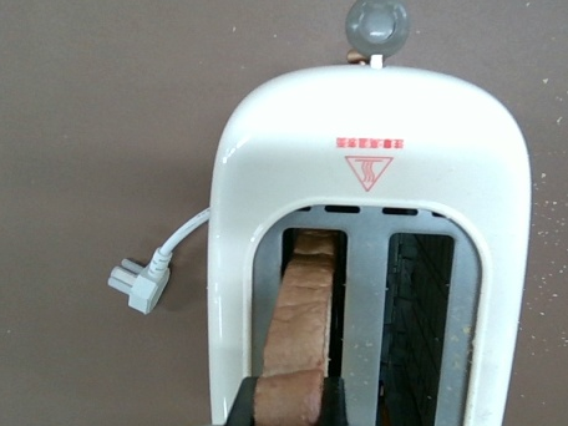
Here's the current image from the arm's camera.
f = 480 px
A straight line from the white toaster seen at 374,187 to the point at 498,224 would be 0.049 m long.
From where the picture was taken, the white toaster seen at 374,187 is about 0.175 m away.
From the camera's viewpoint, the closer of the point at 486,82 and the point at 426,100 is the point at 426,100.
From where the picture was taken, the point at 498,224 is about 0.173 m away.
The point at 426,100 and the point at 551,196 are 0.207 m apart.
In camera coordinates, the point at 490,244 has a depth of 0.175 m.
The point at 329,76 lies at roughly 0.177 m from the camera.
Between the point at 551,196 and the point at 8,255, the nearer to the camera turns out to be the point at 551,196.
